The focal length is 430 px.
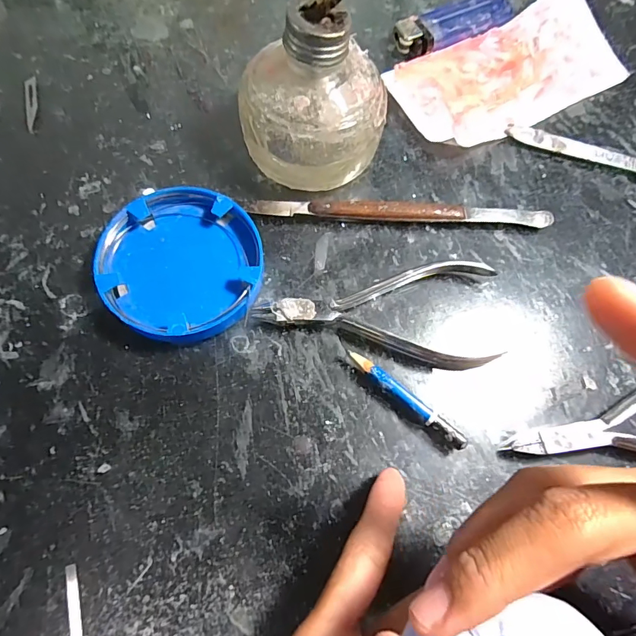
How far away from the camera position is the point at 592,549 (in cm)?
10.3

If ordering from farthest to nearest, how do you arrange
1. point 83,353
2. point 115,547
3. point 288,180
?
point 288,180, point 83,353, point 115,547

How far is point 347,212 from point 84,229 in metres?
0.141

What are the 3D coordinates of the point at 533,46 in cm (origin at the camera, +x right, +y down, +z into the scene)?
(14.2, -17.9, 28.1)

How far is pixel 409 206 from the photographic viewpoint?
0.761 feet

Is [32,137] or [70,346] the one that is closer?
[70,346]

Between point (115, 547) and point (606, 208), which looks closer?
point (115, 547)

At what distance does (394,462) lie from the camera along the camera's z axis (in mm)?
199

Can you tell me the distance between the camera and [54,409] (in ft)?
0.651

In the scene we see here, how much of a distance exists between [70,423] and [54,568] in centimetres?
5.9

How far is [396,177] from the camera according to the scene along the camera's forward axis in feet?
0.818

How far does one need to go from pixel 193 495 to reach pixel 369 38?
0.966 ft

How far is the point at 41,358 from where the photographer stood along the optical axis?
20.7 centimetres

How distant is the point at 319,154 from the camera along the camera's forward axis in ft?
0.686

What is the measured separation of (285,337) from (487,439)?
0.358 feet

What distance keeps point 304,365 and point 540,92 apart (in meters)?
0.228

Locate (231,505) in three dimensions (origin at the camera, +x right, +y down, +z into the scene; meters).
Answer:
(-0.039, 0.084, 0.190)

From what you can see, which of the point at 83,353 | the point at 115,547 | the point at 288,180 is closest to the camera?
the point at 115,547

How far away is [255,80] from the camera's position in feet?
0.680

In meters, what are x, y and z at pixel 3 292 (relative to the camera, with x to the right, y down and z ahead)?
(-0.159, -0.013, 0.216)

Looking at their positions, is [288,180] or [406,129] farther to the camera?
[406,129]

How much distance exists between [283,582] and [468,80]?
299 millimetres

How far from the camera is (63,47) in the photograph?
271mm
